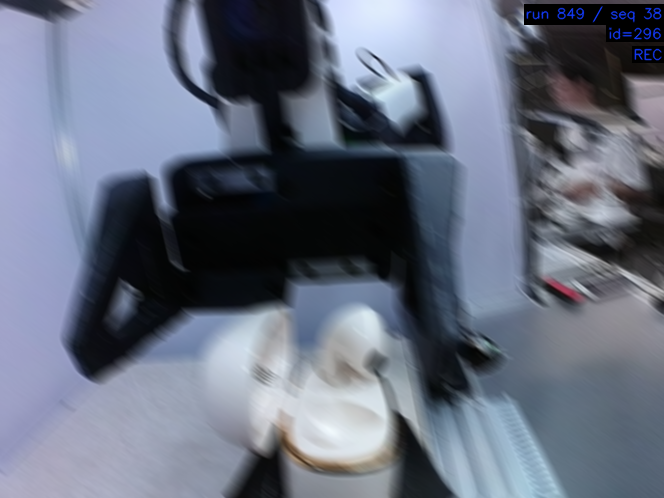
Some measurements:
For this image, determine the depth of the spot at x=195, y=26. I'd say 25.9 in.
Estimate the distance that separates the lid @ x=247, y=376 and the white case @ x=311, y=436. They're about 0.7 in apart.
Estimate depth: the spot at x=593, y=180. The depth is 44.2 in.
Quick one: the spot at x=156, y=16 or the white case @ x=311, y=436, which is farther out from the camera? The spot at x=156, y=16 is the more distant one.
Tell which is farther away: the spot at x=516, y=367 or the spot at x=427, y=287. The spot at x=516, y=367 is the more distant one.
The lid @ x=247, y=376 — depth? 2.9 in from the camera.
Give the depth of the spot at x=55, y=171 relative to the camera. The spot at x=55, y=171 sits about 27.9 in away.
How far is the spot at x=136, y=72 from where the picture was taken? Its depth is about 27.2 in.
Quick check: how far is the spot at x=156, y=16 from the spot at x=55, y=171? That's roughly 17.5 in.
